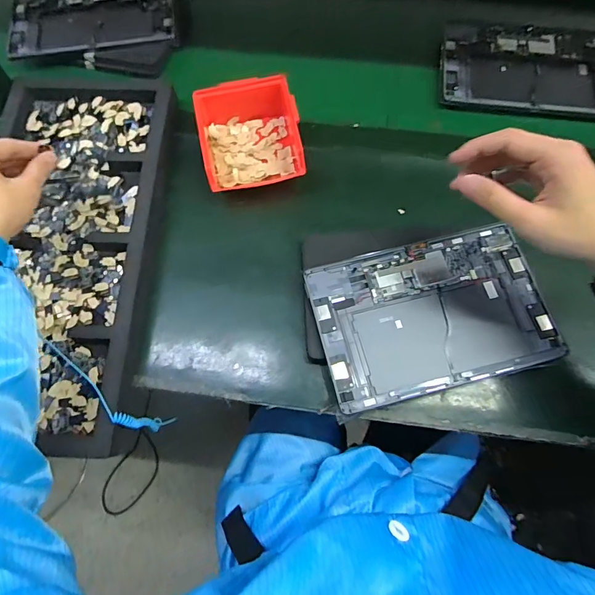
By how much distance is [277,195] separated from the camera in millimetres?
551

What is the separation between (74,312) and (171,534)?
29.98 inches

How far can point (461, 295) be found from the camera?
1.500 ft

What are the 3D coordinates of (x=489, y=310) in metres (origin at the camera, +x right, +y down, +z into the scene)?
(0.217, 0.015, 0.449)

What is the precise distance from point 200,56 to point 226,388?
2.112ft

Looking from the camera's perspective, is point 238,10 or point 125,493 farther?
point 125,493

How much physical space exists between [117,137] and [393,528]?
22.58 inches

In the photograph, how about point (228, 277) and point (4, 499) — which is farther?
point (228, 277)

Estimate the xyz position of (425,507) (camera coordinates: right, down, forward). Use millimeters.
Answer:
(146, 240, 456)

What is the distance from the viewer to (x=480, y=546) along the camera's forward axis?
1.118 feet

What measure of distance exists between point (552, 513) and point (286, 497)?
23.75 inches

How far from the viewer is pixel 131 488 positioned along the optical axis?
105.3 centimetres

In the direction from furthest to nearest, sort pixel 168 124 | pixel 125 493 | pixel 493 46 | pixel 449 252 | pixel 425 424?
1. pixel 125 493
2. pixel 493 46
3. pixel 168 124
4. pixel 449 252
5. pixel 425 424

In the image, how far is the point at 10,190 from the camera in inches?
14.67

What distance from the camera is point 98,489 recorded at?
104.7cm

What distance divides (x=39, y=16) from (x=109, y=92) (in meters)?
0.224

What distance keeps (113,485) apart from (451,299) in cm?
102.7

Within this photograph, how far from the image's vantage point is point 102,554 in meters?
0.980

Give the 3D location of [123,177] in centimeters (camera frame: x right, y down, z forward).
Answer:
(-23.0, -15.9, 52.6)

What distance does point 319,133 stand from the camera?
570 mm

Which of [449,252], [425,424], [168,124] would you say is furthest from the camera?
[168,124]

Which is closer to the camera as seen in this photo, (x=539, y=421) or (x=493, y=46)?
(x=539, y=421)

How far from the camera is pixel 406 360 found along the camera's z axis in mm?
435
